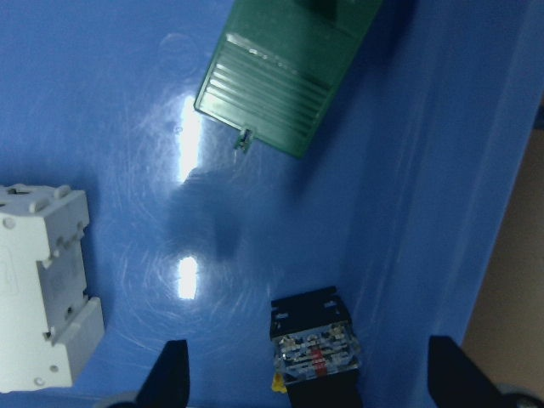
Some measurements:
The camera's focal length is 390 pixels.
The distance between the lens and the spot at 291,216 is 179 millimetres.
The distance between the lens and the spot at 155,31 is 153 millimetres.
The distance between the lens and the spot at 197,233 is 181 millimetres.
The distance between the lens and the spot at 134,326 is 194 millimetres.
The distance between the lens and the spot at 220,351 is 199 millimetres.
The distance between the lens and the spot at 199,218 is 178 millimetres.
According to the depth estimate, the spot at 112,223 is 178 millimetres from the camera.
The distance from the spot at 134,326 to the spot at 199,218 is 66 millimetres.
